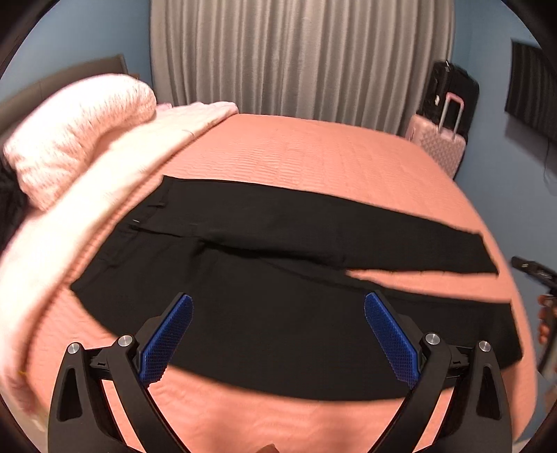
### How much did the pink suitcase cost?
Can't tell from the photo.

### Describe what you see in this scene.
A black long-sleeved garment is spread out on a bed with a salmon-coloured cover, and two black gripper fingers with blue pads reach in from the bottom. There is a light pink pillow on the left and grey curtains behind the bed. A pink suitcase and a black bag stand near the blue wall on the right.

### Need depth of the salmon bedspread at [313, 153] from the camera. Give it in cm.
That's 73cm.

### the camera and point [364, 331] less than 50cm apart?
yes

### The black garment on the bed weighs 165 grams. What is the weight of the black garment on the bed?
The black garment weighs 165 grams.

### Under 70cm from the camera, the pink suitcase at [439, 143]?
no

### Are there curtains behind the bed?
Yes, grey curtains hang behind the bed.

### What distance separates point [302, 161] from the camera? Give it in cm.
Roughly 68cm.

